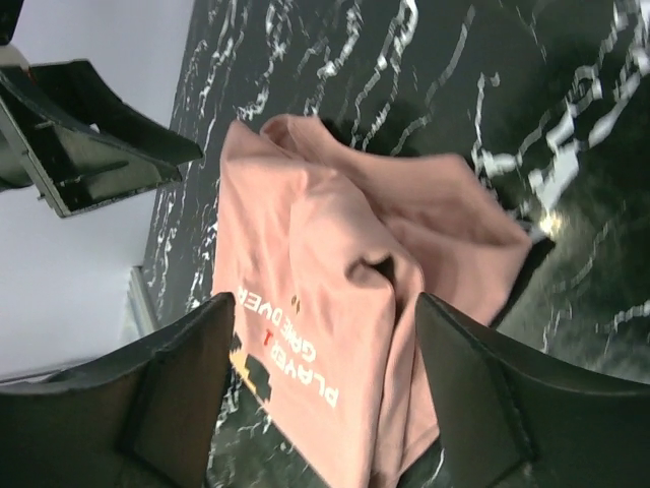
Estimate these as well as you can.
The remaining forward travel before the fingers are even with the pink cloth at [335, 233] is 0.07 m.
